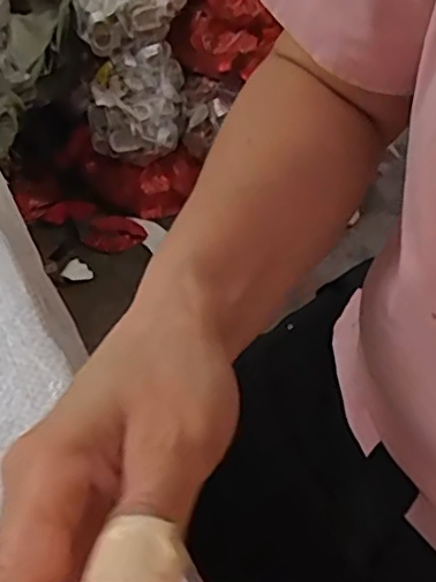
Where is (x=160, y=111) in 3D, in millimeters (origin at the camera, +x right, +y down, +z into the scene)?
(-106, -335, 1259)

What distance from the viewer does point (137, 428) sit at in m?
0.19

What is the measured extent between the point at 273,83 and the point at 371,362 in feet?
0.48

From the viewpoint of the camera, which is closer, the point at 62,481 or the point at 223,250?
the point at 62,481

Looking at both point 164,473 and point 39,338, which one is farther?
point 39,338

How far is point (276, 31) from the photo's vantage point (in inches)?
47.77

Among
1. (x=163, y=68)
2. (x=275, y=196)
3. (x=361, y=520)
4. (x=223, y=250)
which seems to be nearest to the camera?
(x=223, y=250)

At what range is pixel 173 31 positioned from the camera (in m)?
1.27

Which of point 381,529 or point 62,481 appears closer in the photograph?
point 62,481

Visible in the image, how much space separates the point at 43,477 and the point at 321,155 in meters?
0.19

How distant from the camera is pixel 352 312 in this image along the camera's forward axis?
43.0 cm

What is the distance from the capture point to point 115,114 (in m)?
1.23

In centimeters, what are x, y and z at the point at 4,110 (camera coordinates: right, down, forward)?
(-35.6, -30.2, 112.9)

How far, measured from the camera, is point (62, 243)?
1.33 meters

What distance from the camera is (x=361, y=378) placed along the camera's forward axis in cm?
37.3

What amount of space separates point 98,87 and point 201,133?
205 mm

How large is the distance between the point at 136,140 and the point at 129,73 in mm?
124

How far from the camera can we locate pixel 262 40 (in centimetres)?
121.1

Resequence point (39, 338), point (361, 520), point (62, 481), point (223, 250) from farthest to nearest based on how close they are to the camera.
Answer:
point (361, 520)
point (39, 338)
point (223, 250)
point (62, 481)

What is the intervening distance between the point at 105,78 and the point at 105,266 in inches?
13.55

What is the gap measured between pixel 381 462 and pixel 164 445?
7.77 inches

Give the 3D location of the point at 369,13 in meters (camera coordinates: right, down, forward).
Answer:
(0.063, -0.115, 0.276)

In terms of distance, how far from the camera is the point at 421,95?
275 millimetres
